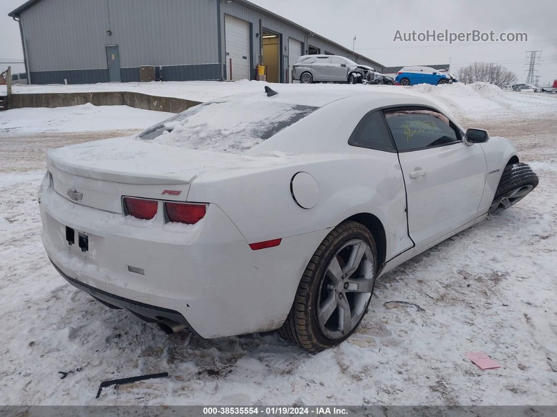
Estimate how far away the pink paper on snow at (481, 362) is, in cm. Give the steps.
Opposite edges: (470, 352), (495, 369)
Actual size ≈ 16.5 cm
Size in pixels = √((495 − 470)² + (369 − 352)²) = 30 px
Focal length ≈ 410 px
Distance = focal length × actual size / size in pixels = 410 × 16.5 / 30 = 225.5 cm
